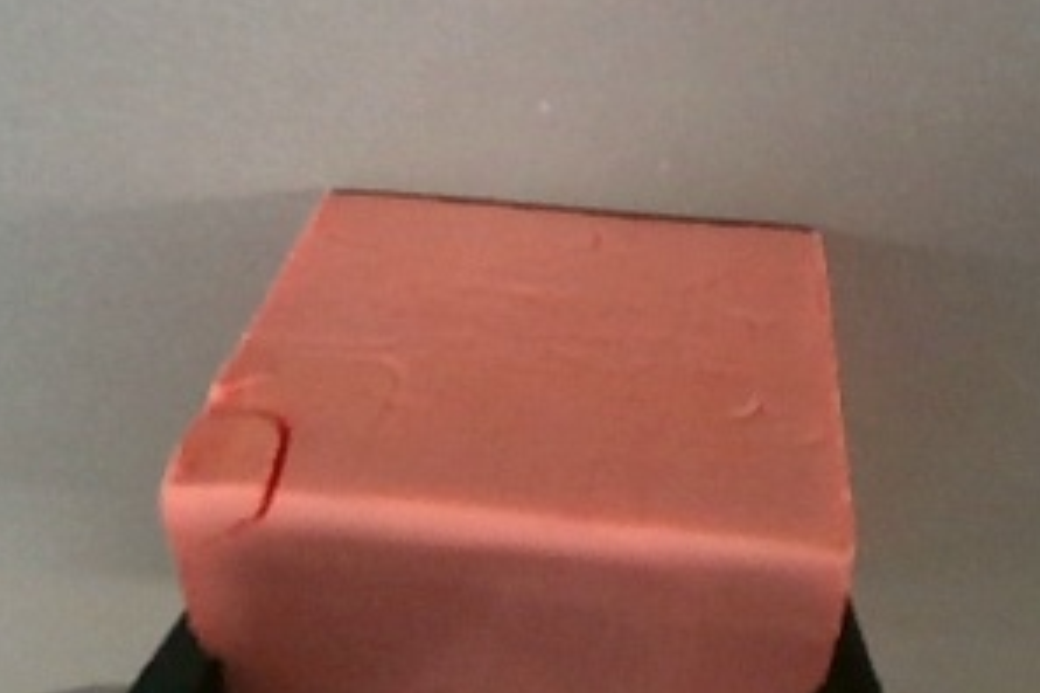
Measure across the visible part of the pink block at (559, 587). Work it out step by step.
True size ≈ 6.1 cm
Opposite edges: (178, 556), (841, 611)
Size in pixels = √((841 − 178)² + (611 − 556)²) = 665 px
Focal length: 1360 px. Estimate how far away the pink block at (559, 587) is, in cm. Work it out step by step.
Distance from the camera = focal length × true size ÷ size in pixels = 1360 × 6.1 ÷ 665 = 12.5 cm
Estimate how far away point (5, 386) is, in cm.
19.0
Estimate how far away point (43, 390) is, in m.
0.189
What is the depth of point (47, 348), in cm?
18.6
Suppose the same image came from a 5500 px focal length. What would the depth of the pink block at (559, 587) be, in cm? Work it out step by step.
Distance from the camera = focal length × true size ÷ size in pixels = 5500 × 6.1 ÷ 665 = 50.5 cm
